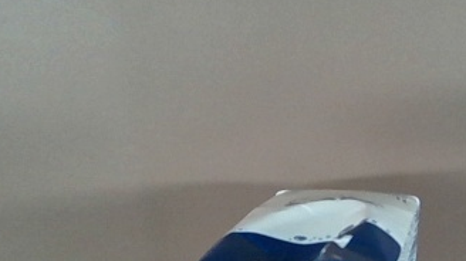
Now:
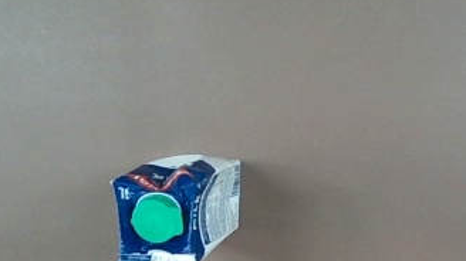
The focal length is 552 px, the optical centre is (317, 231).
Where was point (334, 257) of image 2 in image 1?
out of view
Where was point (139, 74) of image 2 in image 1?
out of view
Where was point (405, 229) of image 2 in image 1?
out of view
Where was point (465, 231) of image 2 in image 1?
out of view
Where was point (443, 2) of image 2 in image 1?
out of view
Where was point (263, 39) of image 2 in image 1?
out of view
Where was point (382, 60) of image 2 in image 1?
out of view
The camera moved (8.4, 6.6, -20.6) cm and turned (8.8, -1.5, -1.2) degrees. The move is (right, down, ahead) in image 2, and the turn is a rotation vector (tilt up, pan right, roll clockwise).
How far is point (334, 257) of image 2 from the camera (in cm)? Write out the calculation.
In image 1: out of view, so can't triangulate
Depth by eye ≈ 57.0 cm
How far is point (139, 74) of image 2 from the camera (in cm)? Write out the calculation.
In image 1: out of view, so can't triangulate
Depth by eye ≈ 52.7 cm
